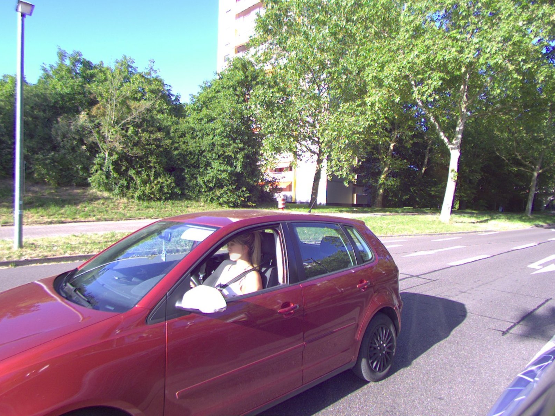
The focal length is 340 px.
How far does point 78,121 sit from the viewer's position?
1940 centimetres

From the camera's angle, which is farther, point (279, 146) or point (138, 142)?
point (279, 146)

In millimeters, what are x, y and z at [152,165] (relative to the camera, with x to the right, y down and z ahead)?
(-7732, -2535, 20627)

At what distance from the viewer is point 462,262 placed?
9658mm

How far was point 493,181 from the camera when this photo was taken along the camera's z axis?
54.5m

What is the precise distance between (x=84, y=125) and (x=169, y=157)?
5174 millimetres

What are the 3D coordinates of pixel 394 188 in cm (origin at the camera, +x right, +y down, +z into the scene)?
(1266, -208, 3878)

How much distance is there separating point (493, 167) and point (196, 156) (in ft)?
155

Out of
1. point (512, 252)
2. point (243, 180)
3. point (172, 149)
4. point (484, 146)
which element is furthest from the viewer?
point (484, 146)

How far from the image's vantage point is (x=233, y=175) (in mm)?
22310

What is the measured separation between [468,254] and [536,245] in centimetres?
497

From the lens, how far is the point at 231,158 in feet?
74.4

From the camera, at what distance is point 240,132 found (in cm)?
2325

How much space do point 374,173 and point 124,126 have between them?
104 feet

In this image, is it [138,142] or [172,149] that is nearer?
[138,142]

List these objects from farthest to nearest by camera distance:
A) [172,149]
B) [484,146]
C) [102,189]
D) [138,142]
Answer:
[484,146]
[172,149]
[138,142]
[102,189]

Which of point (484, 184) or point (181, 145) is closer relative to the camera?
point (181, 145)

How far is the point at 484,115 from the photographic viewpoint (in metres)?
26.0

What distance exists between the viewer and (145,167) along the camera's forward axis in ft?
65.4

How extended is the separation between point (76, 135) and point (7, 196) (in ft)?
15.9

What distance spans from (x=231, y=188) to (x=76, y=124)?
9.87 meters

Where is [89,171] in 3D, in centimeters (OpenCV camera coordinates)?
(-1076, -202, 1890)

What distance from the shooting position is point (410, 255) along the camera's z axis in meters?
10.8
